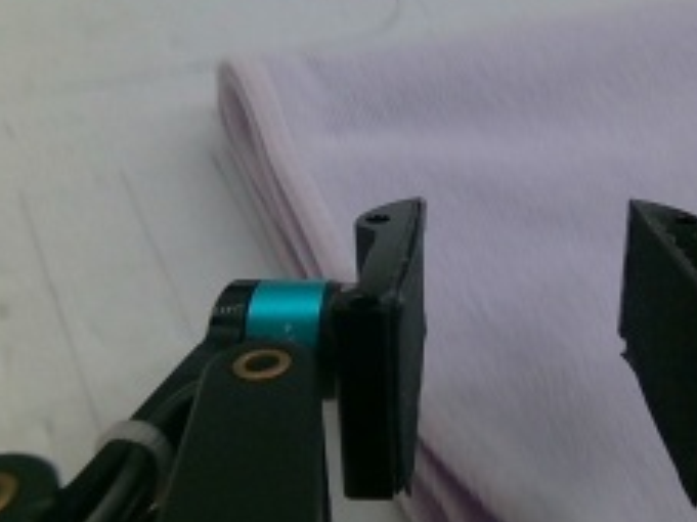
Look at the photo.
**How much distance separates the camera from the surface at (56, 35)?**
18.0 cm.

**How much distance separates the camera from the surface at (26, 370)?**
12.7 cm.

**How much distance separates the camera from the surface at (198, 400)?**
6.7 cm.

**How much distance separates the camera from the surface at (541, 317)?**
13.8 cm.

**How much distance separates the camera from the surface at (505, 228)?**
15.7 cm.

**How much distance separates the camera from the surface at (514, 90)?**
18.6 cm.

